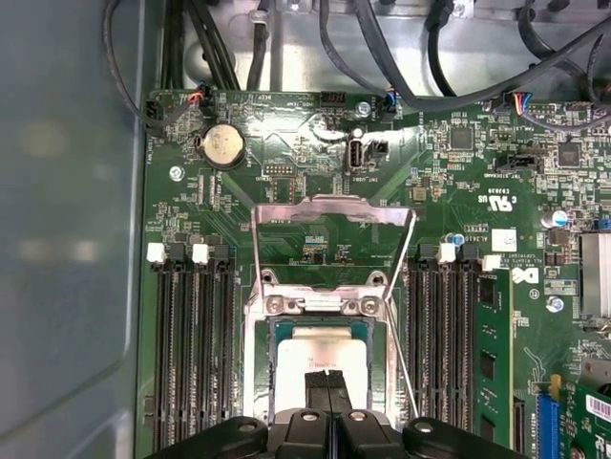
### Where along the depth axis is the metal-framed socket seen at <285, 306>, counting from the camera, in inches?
It's roughly 7.3 inches from the lens.

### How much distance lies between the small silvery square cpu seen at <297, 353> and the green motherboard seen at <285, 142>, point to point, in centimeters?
Roughly 10.4 centimeters.

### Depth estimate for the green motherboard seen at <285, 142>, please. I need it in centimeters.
Around 19.4 centimeters.

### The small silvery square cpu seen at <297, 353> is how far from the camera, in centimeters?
The camera is 18.0 centimeters from the small silvery square cpu seen at <297, 353>.

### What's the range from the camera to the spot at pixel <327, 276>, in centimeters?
The spot at pixel <327, 276> sits about 19.1 centimeters away.

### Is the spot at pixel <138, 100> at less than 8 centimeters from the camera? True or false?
false

